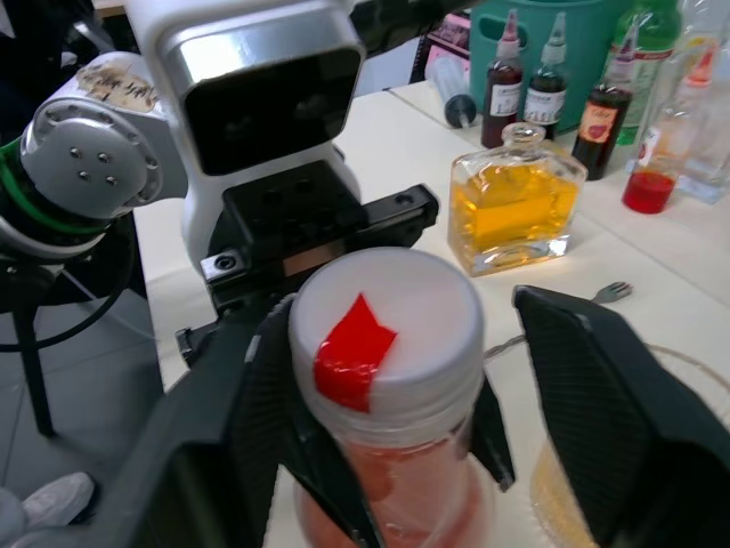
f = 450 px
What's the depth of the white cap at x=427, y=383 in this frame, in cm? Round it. I'd estimate 8 cm.
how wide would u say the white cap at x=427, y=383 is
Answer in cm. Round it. The white cap at x=427, y=383: about 4 cm.
